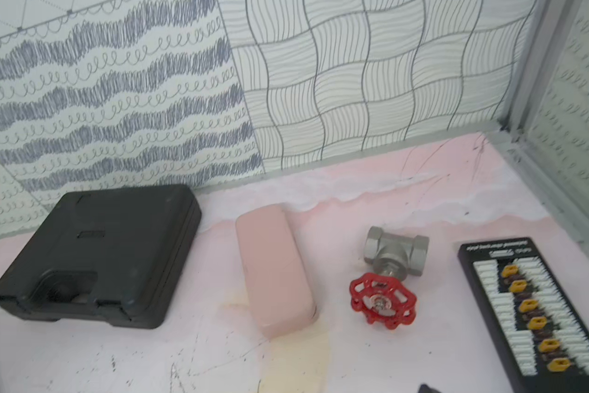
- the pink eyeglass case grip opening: 6.9 centimeters.
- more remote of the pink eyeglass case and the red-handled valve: The pink eyeglass case.
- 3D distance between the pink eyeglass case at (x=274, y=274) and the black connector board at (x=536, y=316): 24.7 centimeters.
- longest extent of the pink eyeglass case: 16.3 centimeters.
